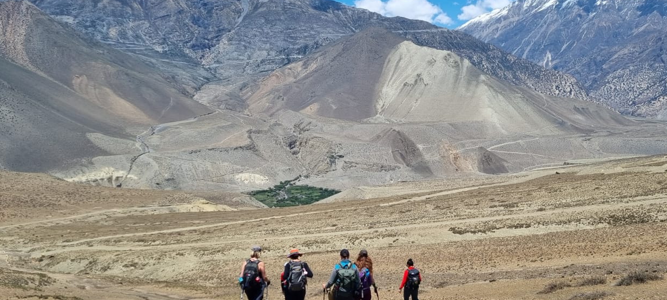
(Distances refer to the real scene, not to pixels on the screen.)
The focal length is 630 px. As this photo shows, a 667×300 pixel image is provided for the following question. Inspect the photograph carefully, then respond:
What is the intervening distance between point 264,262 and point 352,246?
15.9 ft

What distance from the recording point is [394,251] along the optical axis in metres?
32.3

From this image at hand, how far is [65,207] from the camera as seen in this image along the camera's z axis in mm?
69647

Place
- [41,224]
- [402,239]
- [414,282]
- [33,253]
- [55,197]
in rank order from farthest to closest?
[55,197] > [41,224] > [33,253] > [402,239] > [414,282]

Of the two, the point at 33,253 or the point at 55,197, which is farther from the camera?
the point at 55,197

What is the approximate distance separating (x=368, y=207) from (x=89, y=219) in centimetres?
2840

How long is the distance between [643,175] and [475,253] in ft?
80.7

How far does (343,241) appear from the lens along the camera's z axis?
36428mm

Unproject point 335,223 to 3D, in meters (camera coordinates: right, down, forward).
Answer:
(0.14, 5.33, 45.58)

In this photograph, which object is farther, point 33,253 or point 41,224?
point 41,224

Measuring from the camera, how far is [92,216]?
6465cm

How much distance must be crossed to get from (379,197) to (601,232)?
44.7 m

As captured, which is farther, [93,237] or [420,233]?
[93,237]

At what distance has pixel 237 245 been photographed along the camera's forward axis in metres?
38.6

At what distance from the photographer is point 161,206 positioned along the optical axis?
2891 inches

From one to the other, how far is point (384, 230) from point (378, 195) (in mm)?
40490

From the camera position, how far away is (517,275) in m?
23.4

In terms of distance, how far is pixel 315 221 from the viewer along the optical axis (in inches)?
1907

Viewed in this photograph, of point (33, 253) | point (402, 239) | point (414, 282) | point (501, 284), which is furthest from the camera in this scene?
point (33, 253)

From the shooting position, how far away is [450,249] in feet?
102

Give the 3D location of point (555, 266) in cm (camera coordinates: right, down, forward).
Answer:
(876, 461, 2441)

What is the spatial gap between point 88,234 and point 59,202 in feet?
77.1

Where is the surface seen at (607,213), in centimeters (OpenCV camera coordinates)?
(1530, 357, 3449)
